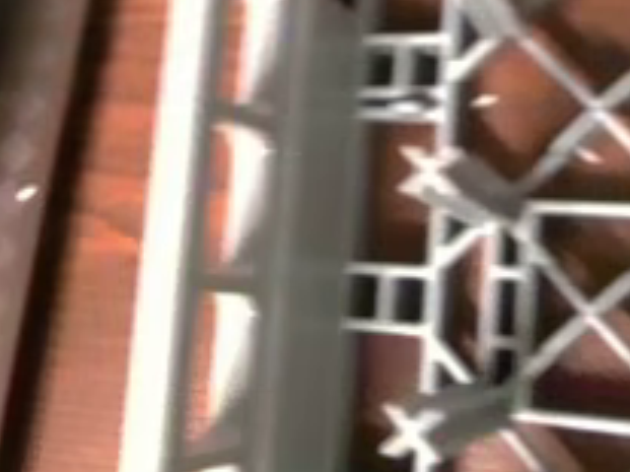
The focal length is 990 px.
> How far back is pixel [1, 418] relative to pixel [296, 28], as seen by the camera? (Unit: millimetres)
87
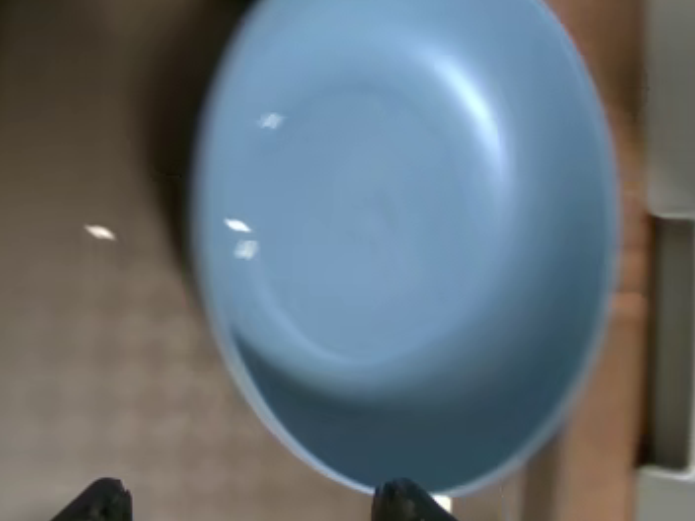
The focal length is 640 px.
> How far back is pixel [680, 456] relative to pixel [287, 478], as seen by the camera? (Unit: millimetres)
140
